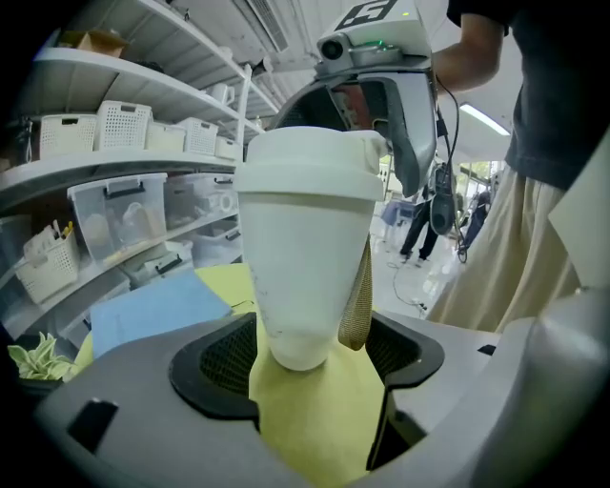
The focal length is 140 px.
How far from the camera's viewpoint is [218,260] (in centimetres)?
106.3

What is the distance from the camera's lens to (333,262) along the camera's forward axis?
7.3 cm

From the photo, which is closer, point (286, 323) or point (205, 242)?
point (286, 323)

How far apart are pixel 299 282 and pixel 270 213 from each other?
0.129 ft

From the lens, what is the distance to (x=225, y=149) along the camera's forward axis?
2.915 ft

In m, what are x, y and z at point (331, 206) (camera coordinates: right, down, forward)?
(0.009, -0.015, 0.060)

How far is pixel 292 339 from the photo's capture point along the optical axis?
0.10 meters

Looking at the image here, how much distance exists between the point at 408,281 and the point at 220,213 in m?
1.93

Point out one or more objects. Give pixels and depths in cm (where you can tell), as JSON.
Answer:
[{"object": "tan woven strap", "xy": [358, 305]}, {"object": "white bottle", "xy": [305, 249], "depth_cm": 6.8}]

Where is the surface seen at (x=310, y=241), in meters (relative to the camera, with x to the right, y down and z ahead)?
(0.001, -0.001, 0.066)

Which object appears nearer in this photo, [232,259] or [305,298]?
[305,298]

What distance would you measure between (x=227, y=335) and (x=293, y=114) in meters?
0.17

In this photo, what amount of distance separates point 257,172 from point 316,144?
29 mm

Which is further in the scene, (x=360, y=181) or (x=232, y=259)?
(x=232, y=259)

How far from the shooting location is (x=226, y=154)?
920 millimetres

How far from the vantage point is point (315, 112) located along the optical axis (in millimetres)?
105

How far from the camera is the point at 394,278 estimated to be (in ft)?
4.79

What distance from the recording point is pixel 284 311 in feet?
0.29
